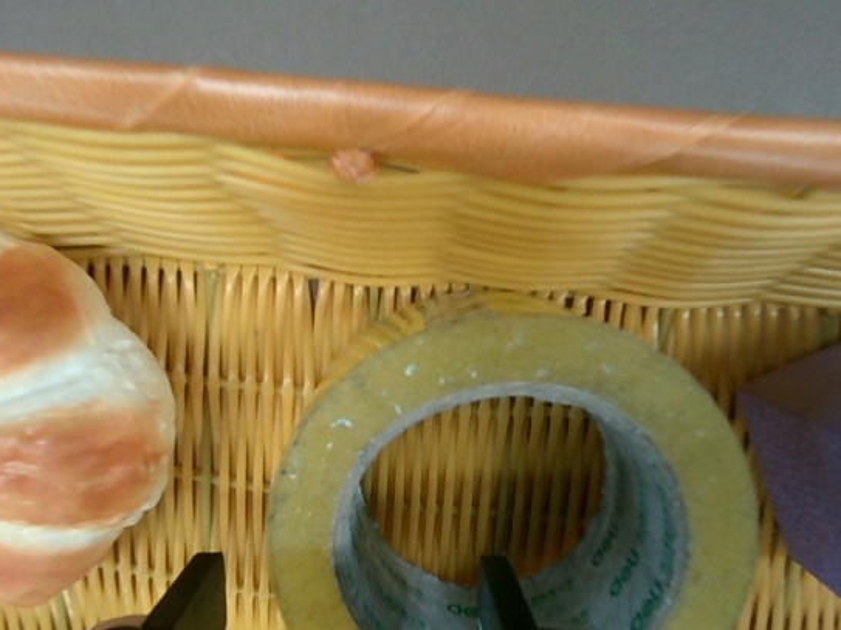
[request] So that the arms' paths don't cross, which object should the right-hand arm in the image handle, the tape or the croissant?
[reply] The tape
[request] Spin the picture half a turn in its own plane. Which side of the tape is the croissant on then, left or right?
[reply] Right
